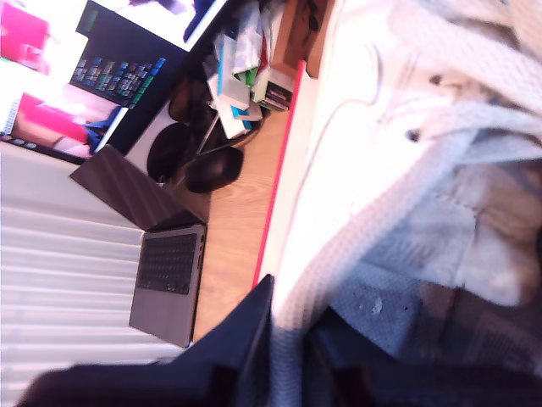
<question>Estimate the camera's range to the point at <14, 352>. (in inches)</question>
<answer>~32.5 inches</answer>
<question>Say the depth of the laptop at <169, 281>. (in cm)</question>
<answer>~79.4 centimetres</answer>
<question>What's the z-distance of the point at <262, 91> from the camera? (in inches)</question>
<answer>~22.9 inches</answer>
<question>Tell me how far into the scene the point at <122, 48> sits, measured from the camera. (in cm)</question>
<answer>~59.1 centimetres</answer>
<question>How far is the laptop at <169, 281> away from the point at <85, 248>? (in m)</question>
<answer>~0.282 metres</answer>
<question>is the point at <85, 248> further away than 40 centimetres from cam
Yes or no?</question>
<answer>Yes</answer>
